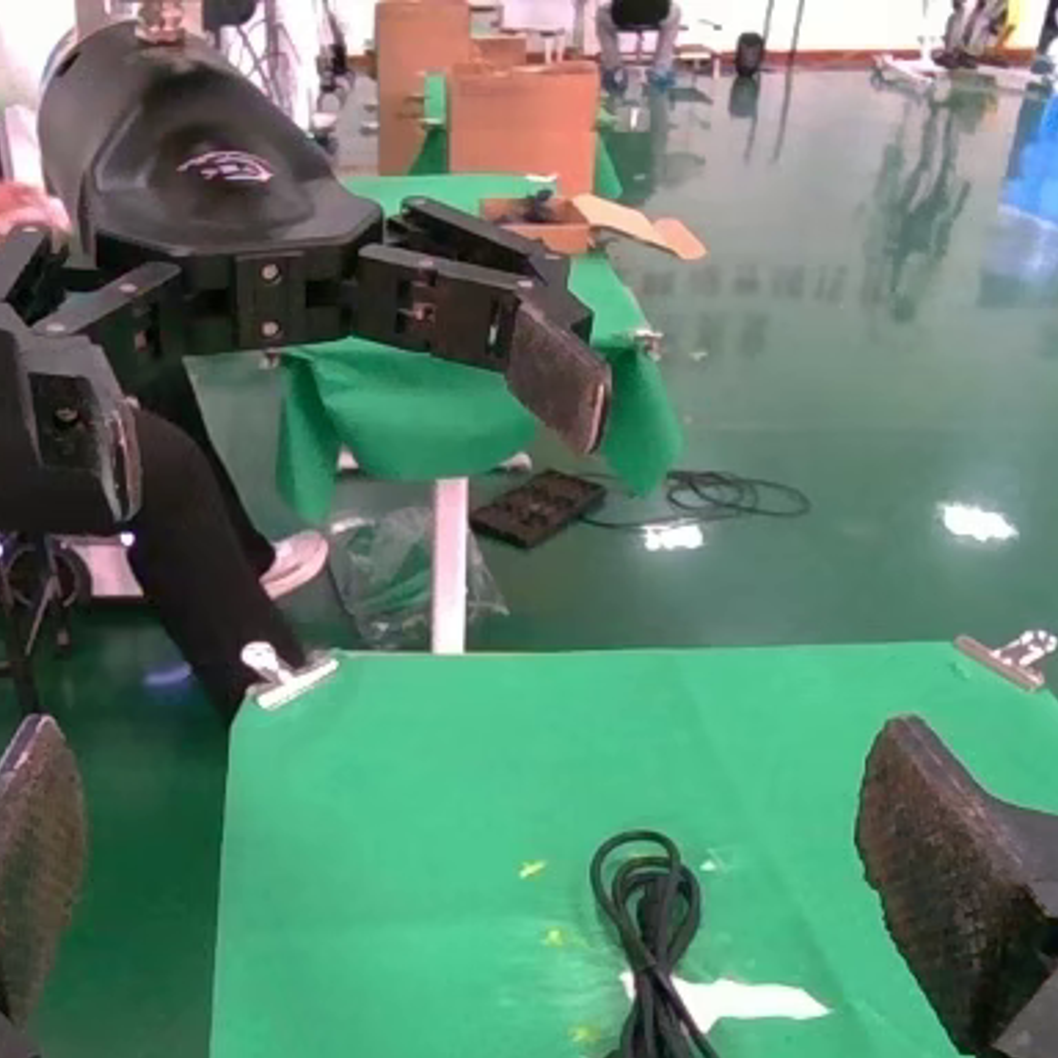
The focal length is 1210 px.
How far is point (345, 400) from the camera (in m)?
1.540
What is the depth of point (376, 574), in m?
2.285
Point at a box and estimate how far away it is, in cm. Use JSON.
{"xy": [522, 111], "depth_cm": 313.2}
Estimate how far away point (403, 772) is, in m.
0.796
